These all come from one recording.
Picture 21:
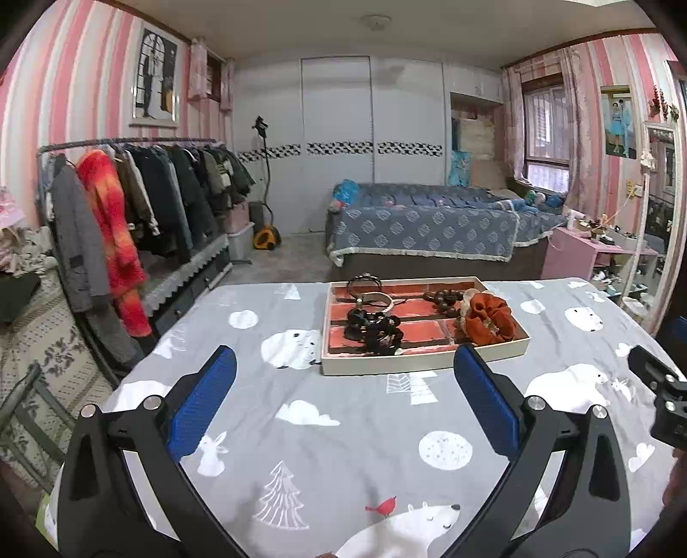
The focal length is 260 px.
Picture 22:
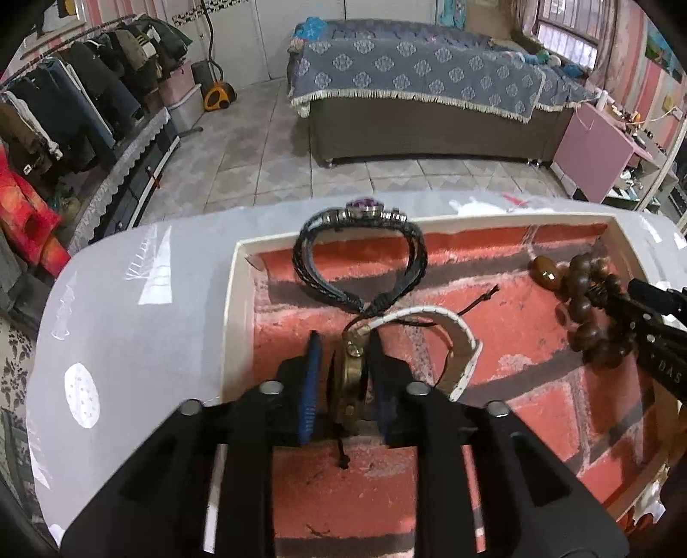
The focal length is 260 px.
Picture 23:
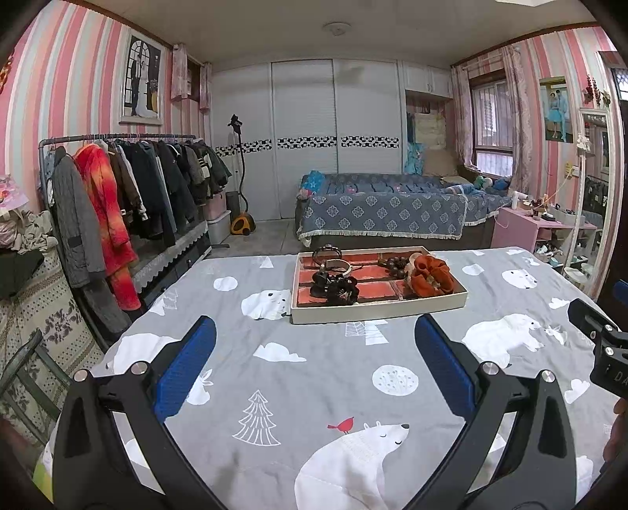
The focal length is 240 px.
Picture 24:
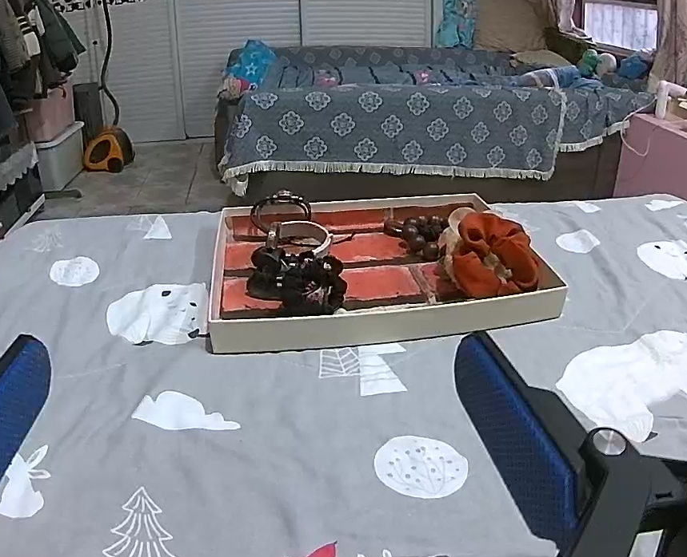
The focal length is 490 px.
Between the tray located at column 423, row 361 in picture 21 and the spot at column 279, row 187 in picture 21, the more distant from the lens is the spot at column 279, row 187 in picture 21.
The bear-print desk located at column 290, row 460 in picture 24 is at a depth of 0.32 meters.
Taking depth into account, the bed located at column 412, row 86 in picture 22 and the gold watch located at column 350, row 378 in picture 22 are 1.29 meters apart.
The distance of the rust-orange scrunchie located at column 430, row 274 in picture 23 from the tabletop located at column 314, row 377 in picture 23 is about 0.28 meters.
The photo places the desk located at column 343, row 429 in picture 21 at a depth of 0.27 meters.
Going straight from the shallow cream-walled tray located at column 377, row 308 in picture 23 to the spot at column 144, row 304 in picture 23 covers 1.67 meters.
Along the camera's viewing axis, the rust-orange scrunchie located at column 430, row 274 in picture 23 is 0.42 meters out.
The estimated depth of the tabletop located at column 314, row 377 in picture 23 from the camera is 0.30 meters.
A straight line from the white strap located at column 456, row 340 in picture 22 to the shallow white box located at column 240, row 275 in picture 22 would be 0.12 meters long.
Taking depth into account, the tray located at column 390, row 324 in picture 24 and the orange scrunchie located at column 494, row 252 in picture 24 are 0.12 meters apart.
